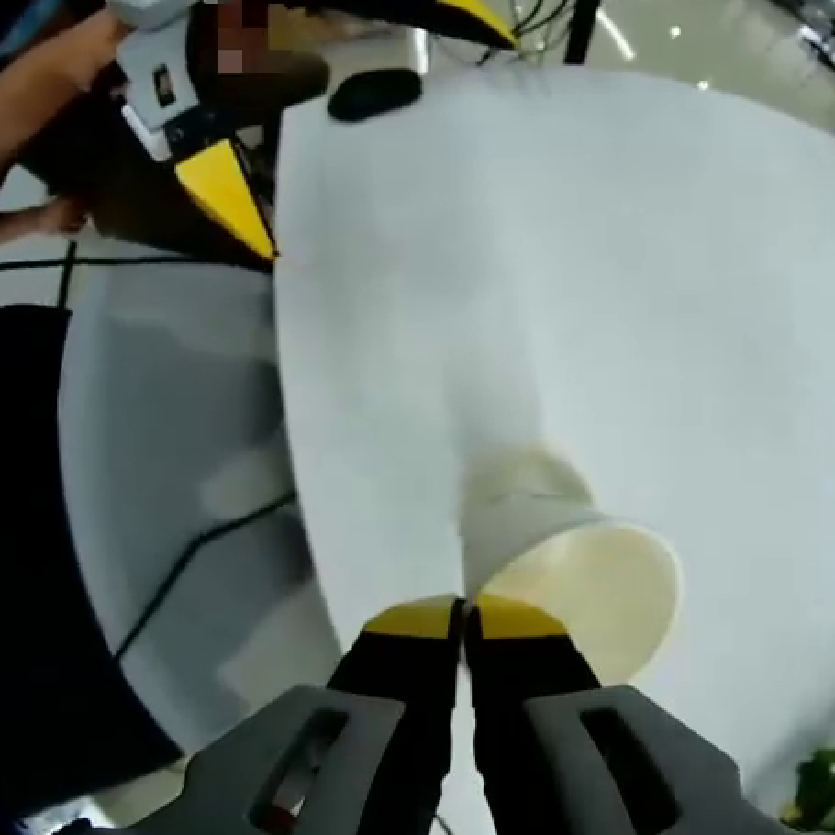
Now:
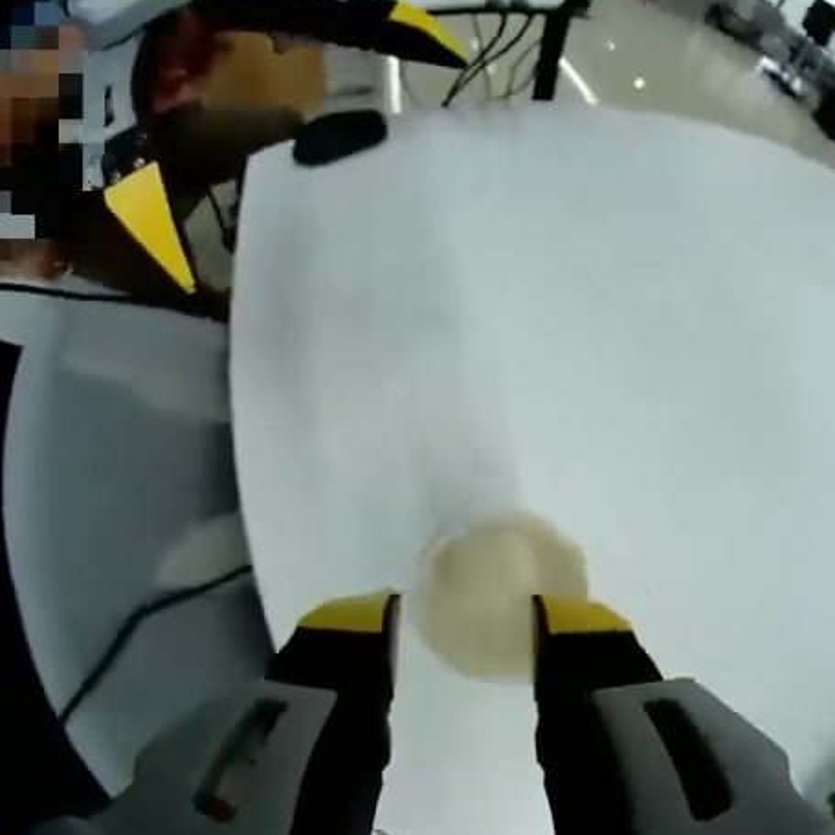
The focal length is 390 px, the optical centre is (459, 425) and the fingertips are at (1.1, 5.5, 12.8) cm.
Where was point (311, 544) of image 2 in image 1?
[354, 478]
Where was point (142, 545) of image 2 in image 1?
[193, 479]
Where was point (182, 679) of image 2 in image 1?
[231, 603]
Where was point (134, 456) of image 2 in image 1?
[184, 397]
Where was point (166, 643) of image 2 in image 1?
[219, 570]
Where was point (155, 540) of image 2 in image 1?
[204, 472]
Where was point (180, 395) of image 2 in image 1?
[227, 340]
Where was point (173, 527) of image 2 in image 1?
[221, 459]
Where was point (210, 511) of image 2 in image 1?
[253, 438]
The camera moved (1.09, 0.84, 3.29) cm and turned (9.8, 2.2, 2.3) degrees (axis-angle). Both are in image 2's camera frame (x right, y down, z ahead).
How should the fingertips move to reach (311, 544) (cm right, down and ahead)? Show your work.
In image 1: (354, 478)
Lens distortion: too large to triangulate
Depth by eye ≈ 24.7 cm
Right of the camera ≈ -10.3 cm
Down from the camera ≈ 8.3 cm
From the fingertips = (right, down, depth) − fingertips = (-10.3, 8.3, 24.7) − (1.1, 5.5, 12.8) = (-11.4, 2.8, 11.9) cm
Is that point where the fingertips would close? no
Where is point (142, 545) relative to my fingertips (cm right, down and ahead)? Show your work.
In image 1: (193, 479)
Lens distortion: too large to triangulate
Depth by eye ≈ 19.6 cm
Right of the camera ≈ -22.3 cm
Down from the camera ≈ 8.5 cm
From the fingertips = (right, down, depth) − fingertips = (-22.3, 8.5, 19.6) − (1.1, 5.5, 12.8) = (-23.4, 3.0, 6.8) cm
Is that point where the fingertips would close? no
